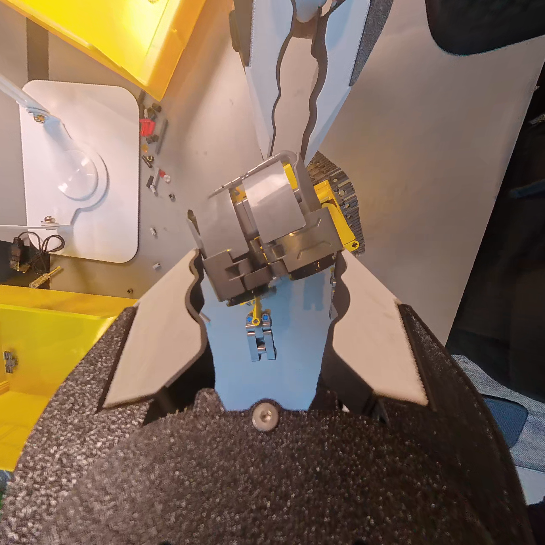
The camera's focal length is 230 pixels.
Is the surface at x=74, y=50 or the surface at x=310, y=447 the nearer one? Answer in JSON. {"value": "surface at x=310, y=447"}
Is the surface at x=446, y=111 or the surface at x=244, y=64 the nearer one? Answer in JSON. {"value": "surface at x=244, y=64"}
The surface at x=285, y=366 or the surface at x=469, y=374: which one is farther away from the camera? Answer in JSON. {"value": "surface at x=469, y=374"}
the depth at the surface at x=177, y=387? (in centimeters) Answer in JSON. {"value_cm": 6.3}
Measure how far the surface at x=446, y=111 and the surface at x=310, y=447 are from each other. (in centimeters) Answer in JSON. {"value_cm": 36.2}
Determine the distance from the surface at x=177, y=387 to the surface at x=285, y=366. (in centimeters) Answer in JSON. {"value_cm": 29.4}
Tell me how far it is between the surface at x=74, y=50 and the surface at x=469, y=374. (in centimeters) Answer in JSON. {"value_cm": 152.4}
